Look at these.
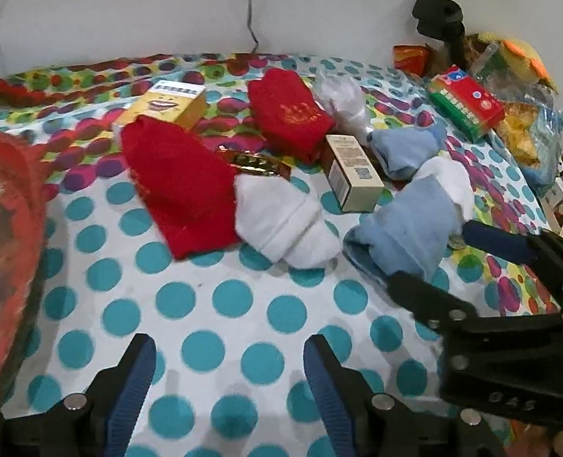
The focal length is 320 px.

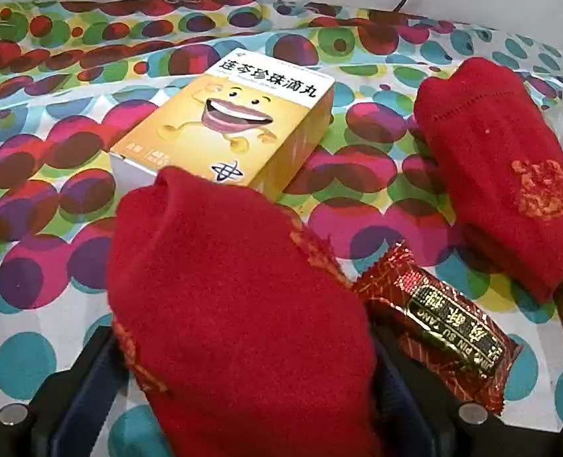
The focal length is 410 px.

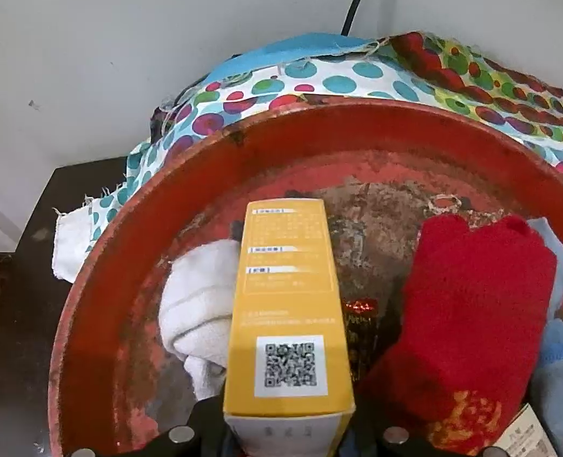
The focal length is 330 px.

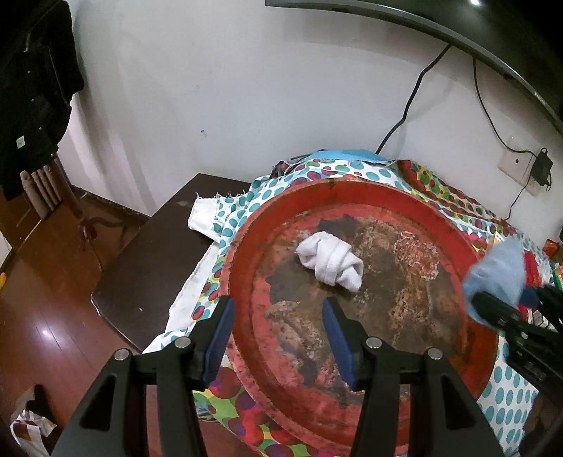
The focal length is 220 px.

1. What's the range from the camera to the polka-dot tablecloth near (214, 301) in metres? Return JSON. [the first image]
{"estimate_m": 0.178}
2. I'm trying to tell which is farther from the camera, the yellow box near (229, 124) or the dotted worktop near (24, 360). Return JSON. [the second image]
{"estimate": "yellow box"}
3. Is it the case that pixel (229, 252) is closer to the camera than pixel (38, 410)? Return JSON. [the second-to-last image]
{"estimate": true}
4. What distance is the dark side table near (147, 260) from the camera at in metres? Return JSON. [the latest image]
{"estimate_m": 0.410}
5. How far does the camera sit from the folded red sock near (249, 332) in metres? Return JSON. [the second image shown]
{"estimate_m": 0.075}
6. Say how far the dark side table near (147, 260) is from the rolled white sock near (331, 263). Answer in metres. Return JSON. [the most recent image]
{"estimate_m": 0.396}
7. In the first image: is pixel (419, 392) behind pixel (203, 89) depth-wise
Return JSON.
{"estimate": false}
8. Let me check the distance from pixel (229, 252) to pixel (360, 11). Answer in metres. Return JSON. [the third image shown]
{"estimate_m": 0.282}
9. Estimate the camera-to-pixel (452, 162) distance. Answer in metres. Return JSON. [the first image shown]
{"estimate_m": 0.238}
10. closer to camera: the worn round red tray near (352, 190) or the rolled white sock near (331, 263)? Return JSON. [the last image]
{"estimate": "rolled white sock"}
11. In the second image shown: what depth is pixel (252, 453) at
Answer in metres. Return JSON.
{"estimate_m": 0.080}
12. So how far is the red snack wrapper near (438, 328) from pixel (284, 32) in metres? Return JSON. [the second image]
{"estimate_m": 0.191}
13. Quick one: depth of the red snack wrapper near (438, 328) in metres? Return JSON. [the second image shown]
{"estimate_m": 0.110}
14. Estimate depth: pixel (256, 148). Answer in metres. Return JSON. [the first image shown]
{"estimate_m": 0.270}
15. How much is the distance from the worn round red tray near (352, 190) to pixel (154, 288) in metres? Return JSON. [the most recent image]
{"estimate_m": 0.394}
